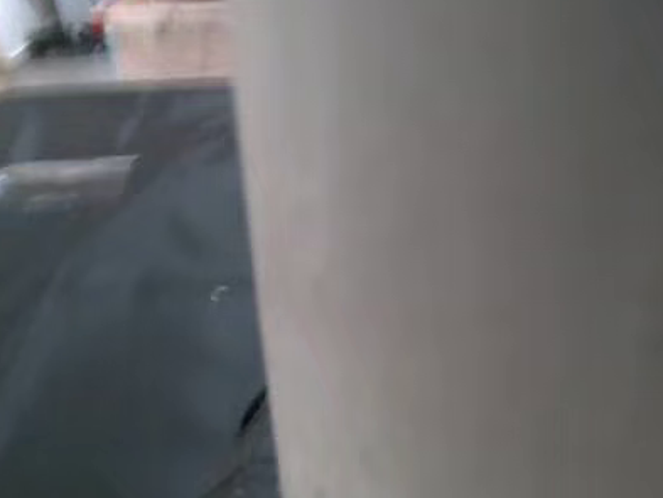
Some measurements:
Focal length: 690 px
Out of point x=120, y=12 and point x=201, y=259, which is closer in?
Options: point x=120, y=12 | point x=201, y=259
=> point x=201, y=259
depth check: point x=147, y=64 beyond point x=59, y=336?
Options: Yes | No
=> Yes
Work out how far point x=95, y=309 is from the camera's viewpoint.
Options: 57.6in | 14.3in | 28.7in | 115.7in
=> 14.3in
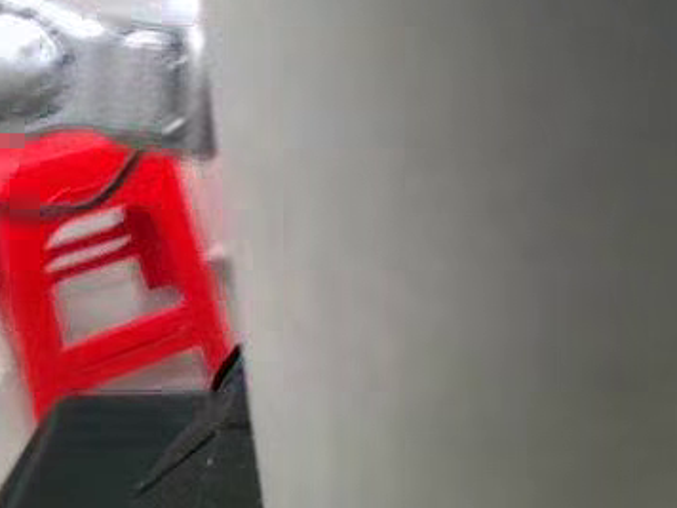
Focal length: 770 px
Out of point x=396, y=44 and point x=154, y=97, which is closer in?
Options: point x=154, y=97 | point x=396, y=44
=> point x=396, y=44
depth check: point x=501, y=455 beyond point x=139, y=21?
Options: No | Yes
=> No
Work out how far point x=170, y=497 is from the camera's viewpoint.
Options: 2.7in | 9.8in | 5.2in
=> 2.7in
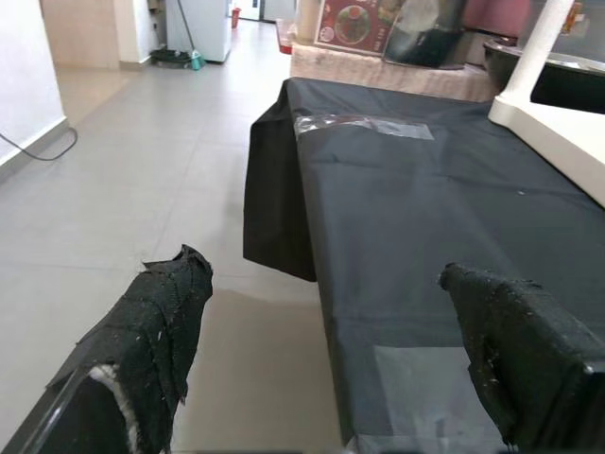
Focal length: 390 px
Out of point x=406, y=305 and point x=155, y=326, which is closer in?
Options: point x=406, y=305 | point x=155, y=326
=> point x=155, y=326
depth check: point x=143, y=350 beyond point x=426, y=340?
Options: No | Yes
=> No
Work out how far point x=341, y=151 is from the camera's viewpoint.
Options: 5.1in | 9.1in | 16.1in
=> 16.1in
